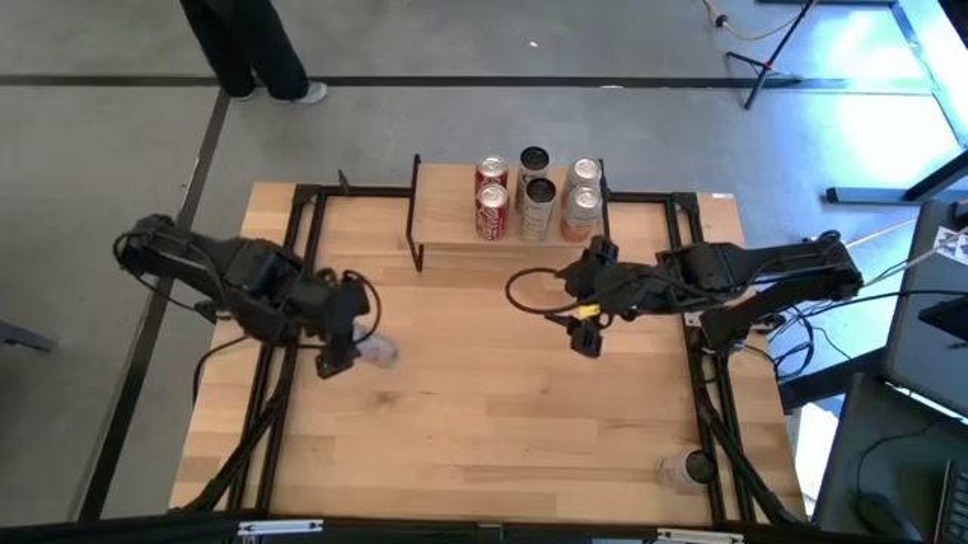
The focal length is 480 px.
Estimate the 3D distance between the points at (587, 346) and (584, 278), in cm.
9.8
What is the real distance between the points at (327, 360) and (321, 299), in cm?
14.3
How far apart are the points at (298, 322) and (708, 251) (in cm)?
55.7
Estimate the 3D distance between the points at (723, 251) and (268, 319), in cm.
77.6
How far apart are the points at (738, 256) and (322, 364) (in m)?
0.58
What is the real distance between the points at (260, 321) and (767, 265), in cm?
82.7
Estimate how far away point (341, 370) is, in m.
0.70
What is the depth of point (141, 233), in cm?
64.7
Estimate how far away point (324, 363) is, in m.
0.70
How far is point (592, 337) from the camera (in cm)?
68.3
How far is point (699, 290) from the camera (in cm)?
58.5
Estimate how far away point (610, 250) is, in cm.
72.8
